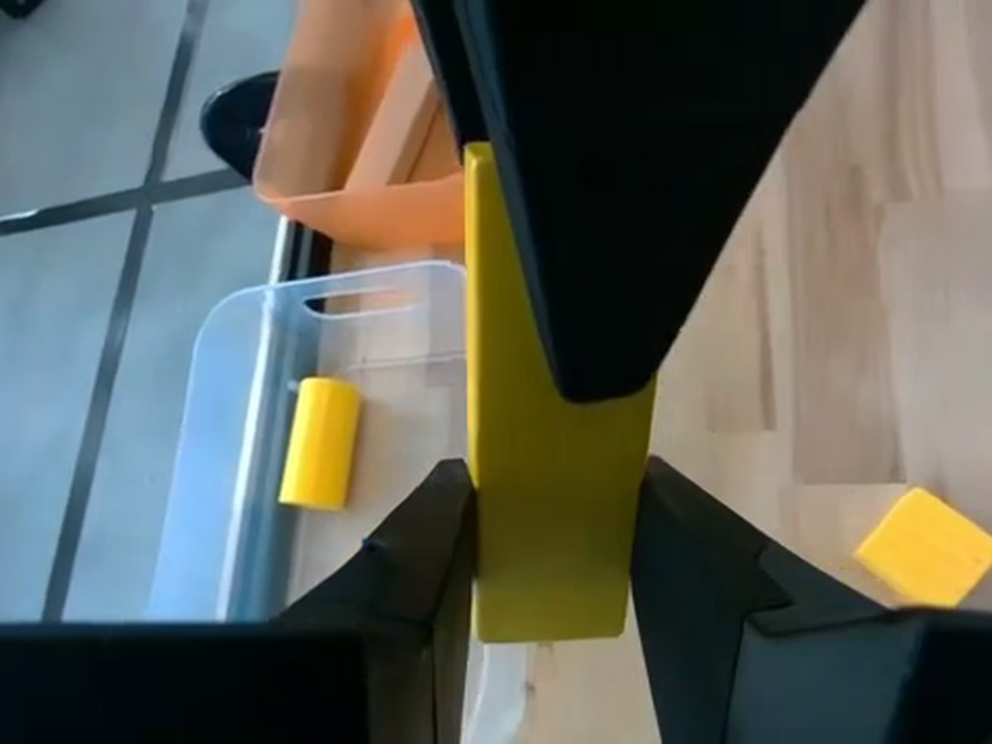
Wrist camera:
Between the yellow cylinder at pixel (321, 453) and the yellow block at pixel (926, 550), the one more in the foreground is the yellow block.
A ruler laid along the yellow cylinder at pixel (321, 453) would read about 63 millimetres.
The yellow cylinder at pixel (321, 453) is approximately 30 millimetres in width.
